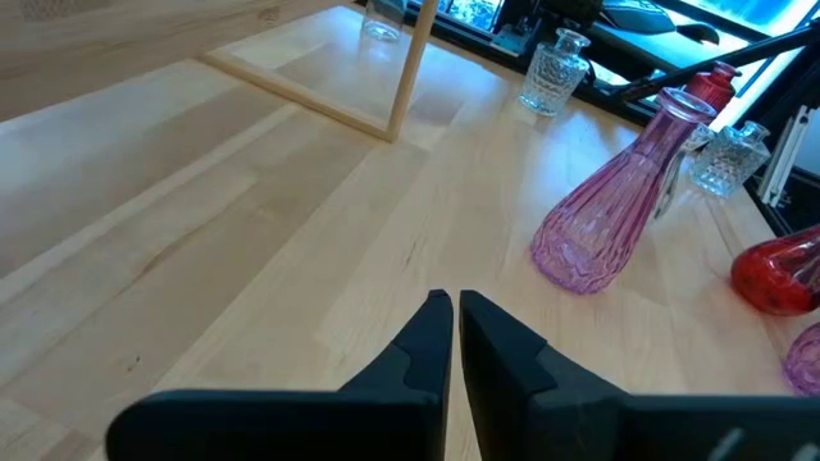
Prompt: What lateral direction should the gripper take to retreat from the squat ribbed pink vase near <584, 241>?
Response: Left

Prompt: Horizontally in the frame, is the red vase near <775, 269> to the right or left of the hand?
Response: Right

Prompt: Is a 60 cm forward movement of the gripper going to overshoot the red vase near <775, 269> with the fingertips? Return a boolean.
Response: True

